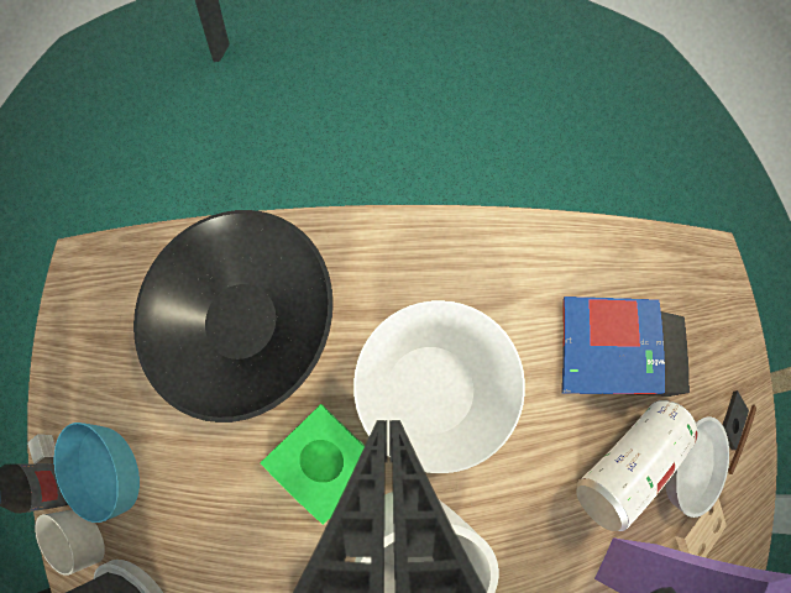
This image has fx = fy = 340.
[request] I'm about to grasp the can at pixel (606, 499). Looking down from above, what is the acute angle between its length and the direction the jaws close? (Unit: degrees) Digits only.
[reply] 30
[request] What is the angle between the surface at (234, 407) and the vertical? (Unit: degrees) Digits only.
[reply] 46
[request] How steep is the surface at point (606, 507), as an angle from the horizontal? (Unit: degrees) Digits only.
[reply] 89
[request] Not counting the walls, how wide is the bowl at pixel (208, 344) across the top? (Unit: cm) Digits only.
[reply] 16.9
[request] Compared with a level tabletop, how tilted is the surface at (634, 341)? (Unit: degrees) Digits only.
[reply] 22
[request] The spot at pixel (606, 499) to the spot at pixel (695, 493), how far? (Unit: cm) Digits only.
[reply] 20.4
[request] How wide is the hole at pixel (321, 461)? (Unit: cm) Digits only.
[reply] 3.4
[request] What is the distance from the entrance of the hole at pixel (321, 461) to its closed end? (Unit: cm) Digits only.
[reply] 1.3
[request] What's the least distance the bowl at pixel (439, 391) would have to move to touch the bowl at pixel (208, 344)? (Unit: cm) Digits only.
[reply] 2.7
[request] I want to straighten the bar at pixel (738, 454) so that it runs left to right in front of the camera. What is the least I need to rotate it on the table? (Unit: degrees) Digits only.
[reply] 41
